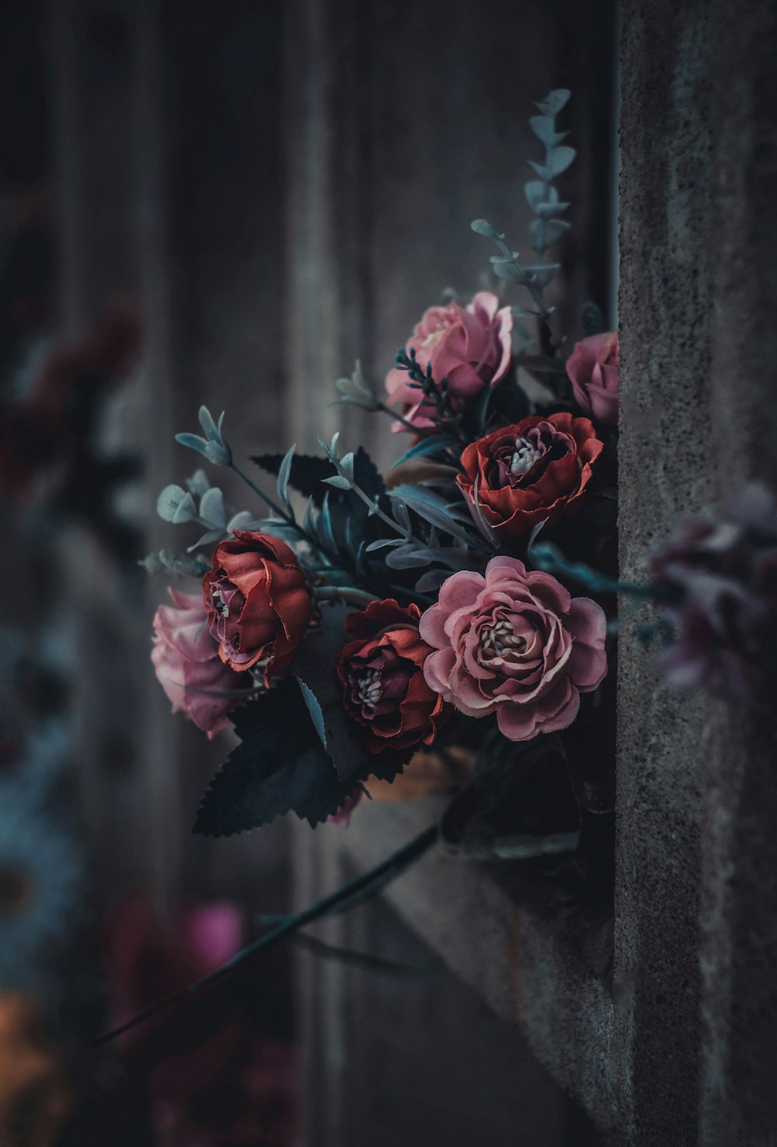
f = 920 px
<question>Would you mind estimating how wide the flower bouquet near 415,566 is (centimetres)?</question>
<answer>15 cm</answer>
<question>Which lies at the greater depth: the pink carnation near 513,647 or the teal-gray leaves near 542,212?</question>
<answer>The teal-gray leaves</answer>
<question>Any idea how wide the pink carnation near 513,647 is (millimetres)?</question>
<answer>51 mm</answer>
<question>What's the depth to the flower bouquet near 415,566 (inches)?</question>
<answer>11 in</answer>
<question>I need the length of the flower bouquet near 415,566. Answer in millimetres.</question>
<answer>250 mm</answer>
